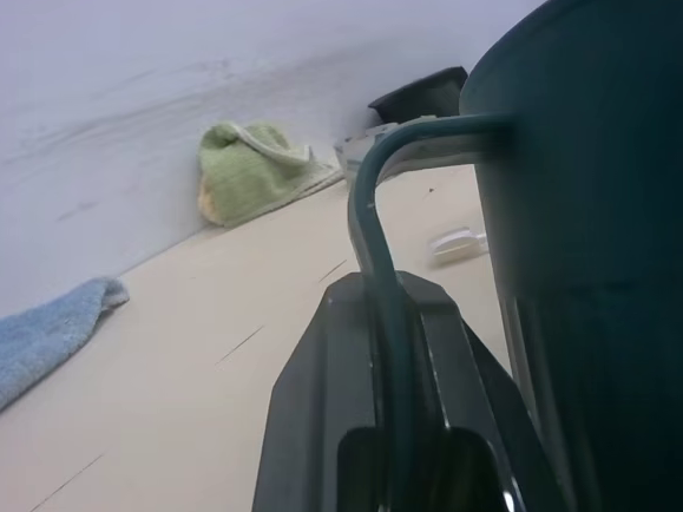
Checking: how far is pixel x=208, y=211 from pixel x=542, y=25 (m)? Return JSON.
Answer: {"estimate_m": 0.627}
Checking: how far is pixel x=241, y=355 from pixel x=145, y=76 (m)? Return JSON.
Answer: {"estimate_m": 0.482}
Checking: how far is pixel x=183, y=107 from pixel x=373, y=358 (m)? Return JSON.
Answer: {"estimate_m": 0.652}
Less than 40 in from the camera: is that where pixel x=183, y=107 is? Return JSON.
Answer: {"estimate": true}
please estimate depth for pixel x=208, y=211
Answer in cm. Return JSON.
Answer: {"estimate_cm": 66.3}
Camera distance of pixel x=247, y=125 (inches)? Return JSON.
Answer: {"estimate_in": 27.4}
